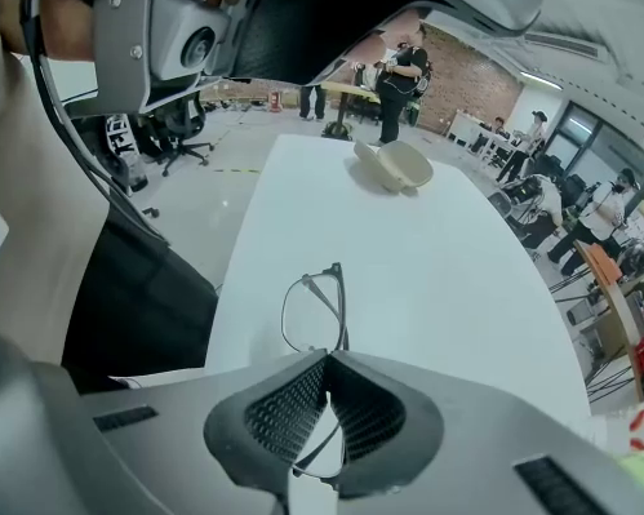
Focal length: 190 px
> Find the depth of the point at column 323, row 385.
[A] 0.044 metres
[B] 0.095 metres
B
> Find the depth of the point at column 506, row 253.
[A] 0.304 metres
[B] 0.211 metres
A
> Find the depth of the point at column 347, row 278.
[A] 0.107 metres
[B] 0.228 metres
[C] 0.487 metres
B
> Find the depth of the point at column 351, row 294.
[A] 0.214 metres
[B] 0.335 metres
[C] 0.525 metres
A
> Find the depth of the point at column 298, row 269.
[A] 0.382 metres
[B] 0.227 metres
B
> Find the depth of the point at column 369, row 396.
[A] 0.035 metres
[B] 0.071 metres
B
